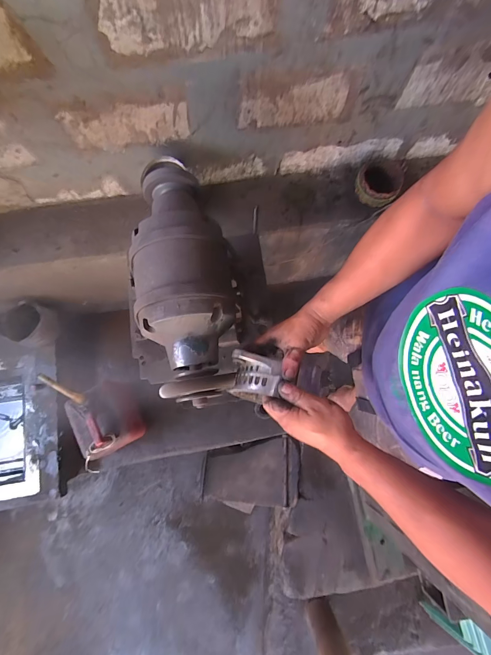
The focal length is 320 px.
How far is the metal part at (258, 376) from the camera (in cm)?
51.0
